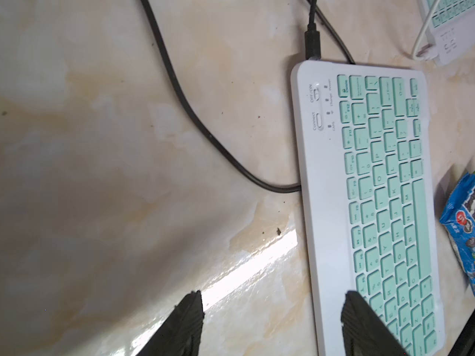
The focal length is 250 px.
Operator: Determine the displacement, expressed in the gripper frame, that brings the fingertips to the black plug located at (x=313, y=42). Use centimeters.
Robot: 3 cm right, 8 cm up and 11 cm forward
Operator: In which lateral direction, left or right, does the mint-keyed white wireless keyboard located at (x=372, y=204) sit relative to the gripper?
Robot: right
Operator: how much further does the gripper need to advance to be level with the mint-keyed white wireless keyboard located at (x=372, y=204)
Use centimeters.
Robot: 10 cm
